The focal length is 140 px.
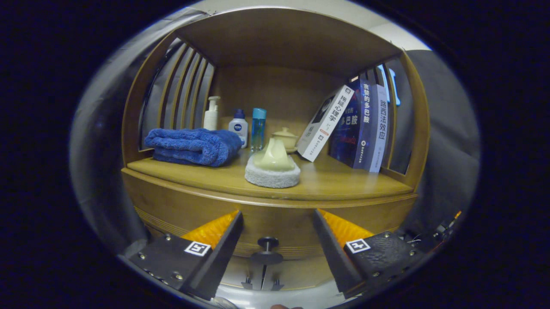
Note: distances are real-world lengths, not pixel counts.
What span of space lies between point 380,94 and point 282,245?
402 millimetres

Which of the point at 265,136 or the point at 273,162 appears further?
the point at 265,136

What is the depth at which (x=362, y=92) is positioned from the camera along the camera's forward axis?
263 mm

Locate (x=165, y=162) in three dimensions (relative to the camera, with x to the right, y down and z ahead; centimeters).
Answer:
(-21.2, 0.4, 20.0)

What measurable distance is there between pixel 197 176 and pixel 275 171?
109 millimetres

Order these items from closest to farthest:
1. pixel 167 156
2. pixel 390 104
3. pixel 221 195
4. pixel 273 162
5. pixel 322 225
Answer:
1. pixel 322 225
2. pixel 221 195
3. pixel 273 162
4. pixel 167 156
5. pixel 390 104

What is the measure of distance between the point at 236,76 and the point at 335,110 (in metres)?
0.391

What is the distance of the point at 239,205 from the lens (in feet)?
0.451

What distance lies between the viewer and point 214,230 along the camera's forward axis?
9.6 centimetres

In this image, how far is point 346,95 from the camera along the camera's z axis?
29.4 centimetres

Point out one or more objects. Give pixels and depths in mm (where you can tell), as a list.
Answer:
- small lidded cup (285, 137): 374 mm
- folded blue towel (193, 146): 189 mm
- countertop (343, 182): 206 mm
- dark round knob (267, 249)

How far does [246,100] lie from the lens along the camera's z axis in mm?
451

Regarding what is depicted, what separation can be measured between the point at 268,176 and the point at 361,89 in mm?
326

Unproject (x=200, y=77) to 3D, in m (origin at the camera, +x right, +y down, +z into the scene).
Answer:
(-0.252, -0.306, 0.322)

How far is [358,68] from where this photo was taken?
317 mm

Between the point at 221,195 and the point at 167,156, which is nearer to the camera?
the point at 221,195

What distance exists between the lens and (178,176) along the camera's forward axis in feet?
0.514

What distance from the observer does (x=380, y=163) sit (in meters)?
0.276
